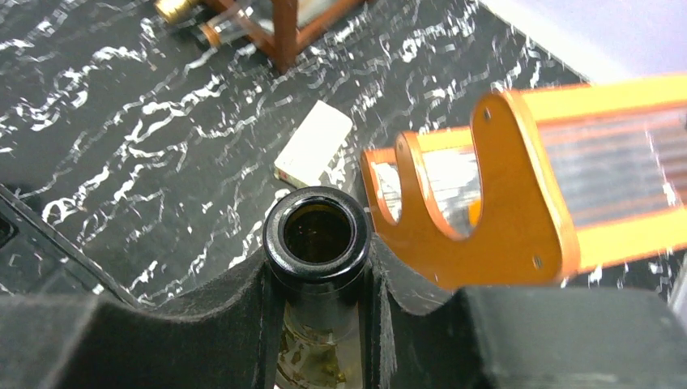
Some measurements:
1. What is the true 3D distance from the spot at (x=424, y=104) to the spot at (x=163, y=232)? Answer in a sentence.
A straight line from the spot at (x=424, y=104) to the spot at (x=163, y=232) would be 41.0 cm long.
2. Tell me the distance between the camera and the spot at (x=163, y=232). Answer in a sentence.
The image puts the spot at (x=163, y=232) at a depth of 43.1 cm.
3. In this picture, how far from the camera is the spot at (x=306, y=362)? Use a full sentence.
The distance between the camera and the spot at (x=306, y=362) comes out to 15.3 cm.
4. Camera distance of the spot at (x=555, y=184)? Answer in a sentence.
From where the picture was taken, the spot at (x=555, y=184) is about 17.1 cm away.
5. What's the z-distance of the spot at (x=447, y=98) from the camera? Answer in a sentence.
Looking through the camera, the spot at (x=447, y=98) is about 55.2 cm away.
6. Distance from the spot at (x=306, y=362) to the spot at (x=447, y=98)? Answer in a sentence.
The spot at (x=447, y=98) and the spot at (x=306, y=362) sit about 49.4 cm from each other.
